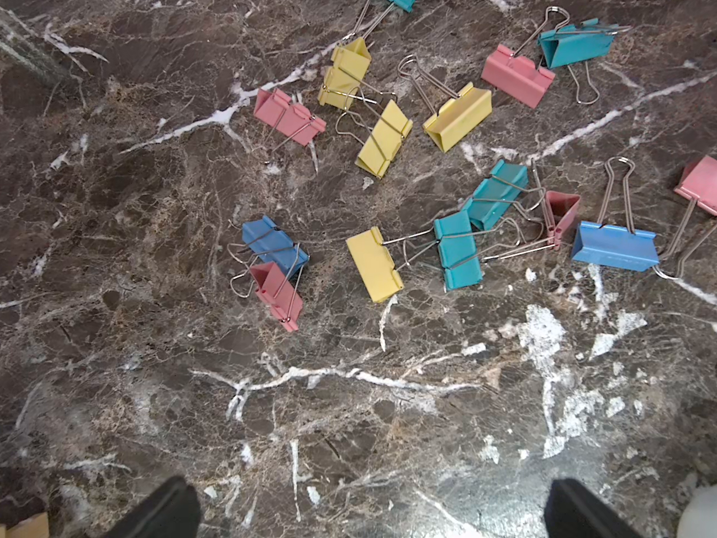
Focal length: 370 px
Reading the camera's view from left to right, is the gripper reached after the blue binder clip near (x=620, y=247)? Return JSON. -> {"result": "no"}
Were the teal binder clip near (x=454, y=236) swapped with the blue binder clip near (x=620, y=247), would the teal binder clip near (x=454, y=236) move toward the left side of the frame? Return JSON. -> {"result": "no"}
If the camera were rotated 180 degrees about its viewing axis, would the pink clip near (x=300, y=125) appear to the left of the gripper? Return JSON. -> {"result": "no"}
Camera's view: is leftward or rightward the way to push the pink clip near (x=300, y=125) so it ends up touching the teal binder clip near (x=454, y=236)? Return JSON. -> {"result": "rightward"}
